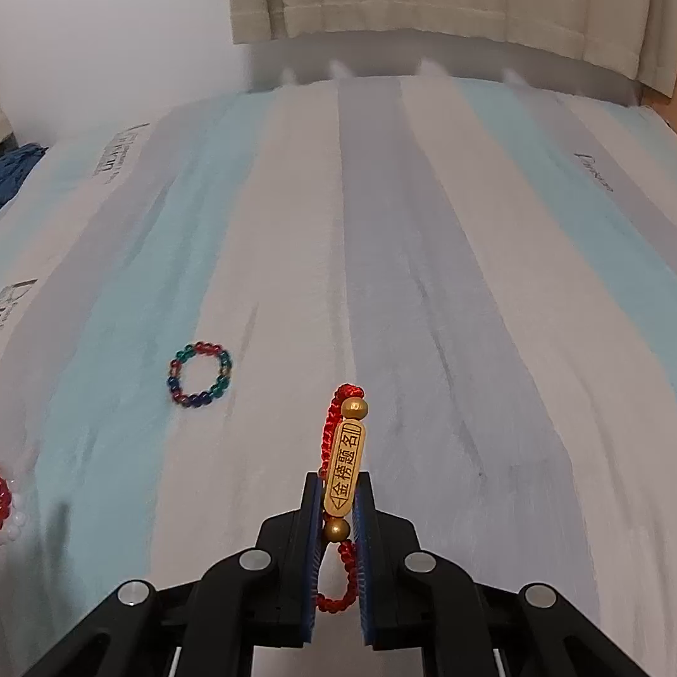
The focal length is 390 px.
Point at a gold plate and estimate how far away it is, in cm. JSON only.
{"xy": [350, 436], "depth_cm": 11.5}
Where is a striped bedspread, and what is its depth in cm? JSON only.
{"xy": [600, 381], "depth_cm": 27.6}
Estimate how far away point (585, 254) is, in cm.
38.1
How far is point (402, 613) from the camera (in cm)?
6.4
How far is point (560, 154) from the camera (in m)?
0.561
